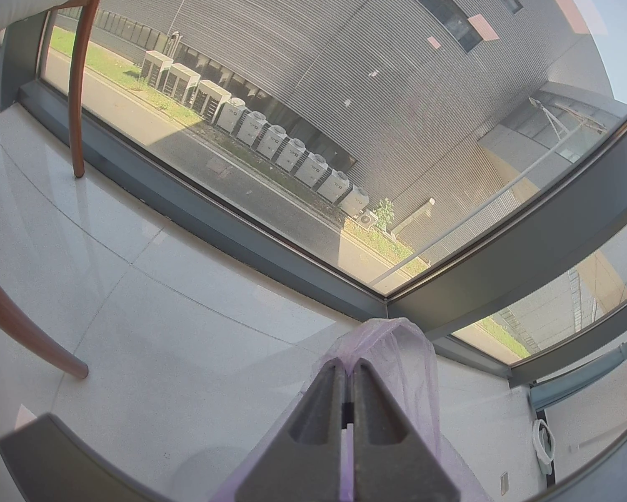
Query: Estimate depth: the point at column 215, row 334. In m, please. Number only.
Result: 0.377
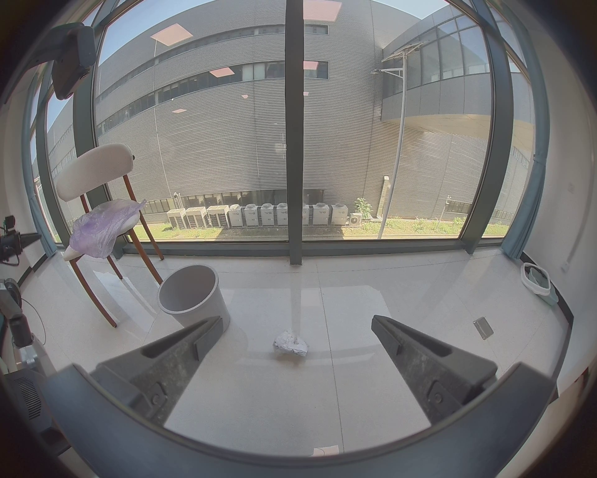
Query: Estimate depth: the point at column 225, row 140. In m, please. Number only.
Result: 0.711
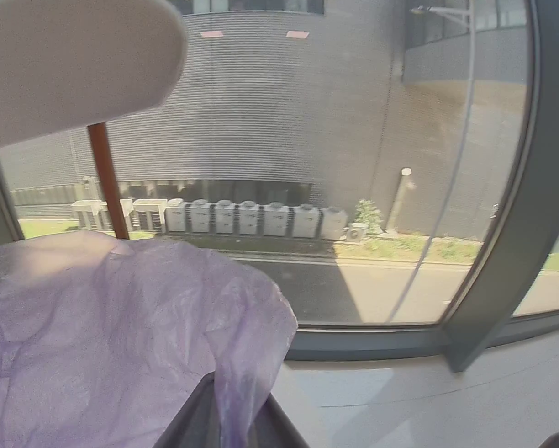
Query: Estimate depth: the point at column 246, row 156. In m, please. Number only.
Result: 0.487
